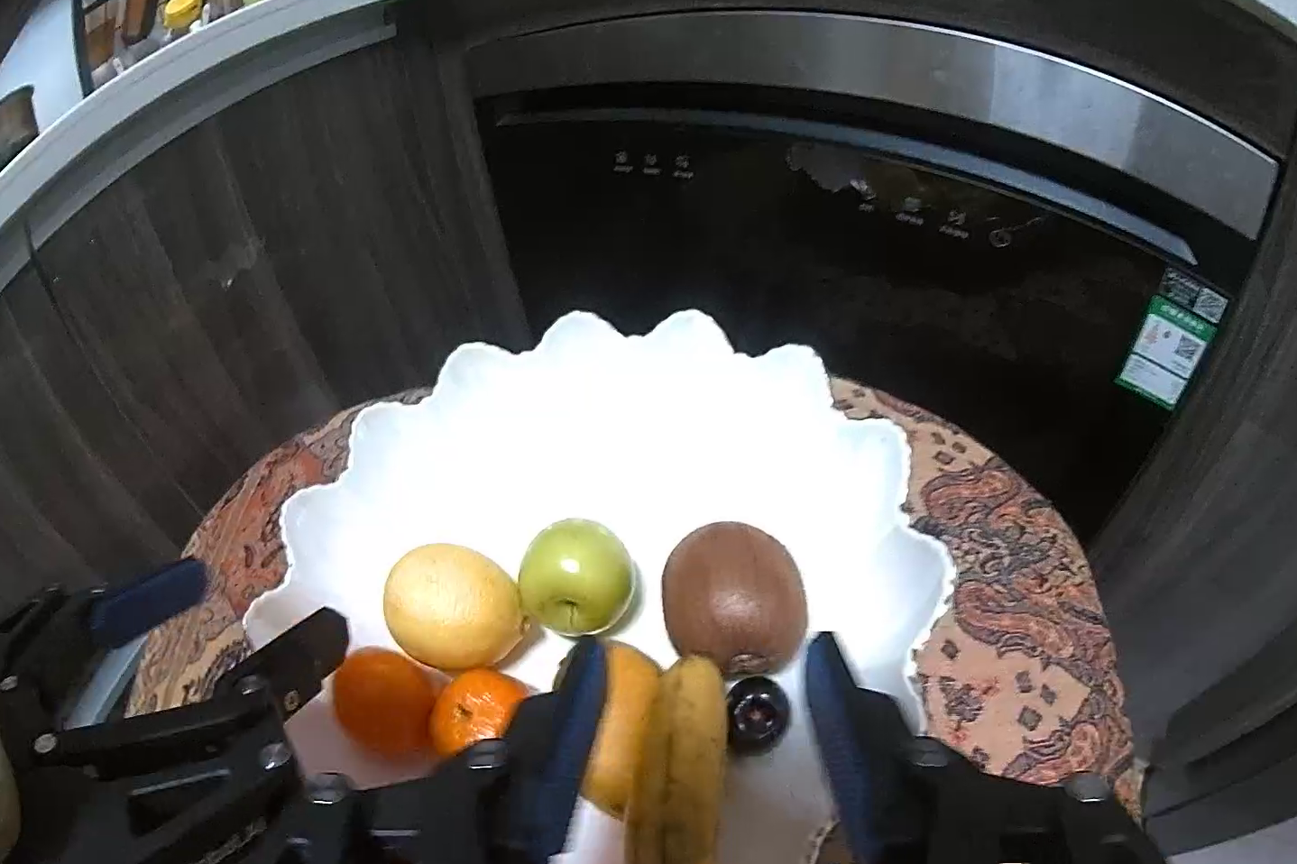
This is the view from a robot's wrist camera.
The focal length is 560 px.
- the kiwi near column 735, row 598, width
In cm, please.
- Somewhere near 5.4 centimeters.
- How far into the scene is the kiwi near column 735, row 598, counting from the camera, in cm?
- The depth is 19.3 centimeters.
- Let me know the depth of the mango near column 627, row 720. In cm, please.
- Looks like 17.8 centimeters.
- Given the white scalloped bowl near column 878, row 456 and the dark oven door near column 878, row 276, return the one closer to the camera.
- That would be the white scalloped bowl.
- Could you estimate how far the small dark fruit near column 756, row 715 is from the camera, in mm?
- I'd say 186 millimeters.
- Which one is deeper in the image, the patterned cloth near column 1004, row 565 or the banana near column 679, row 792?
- The patterned cloth is farther.
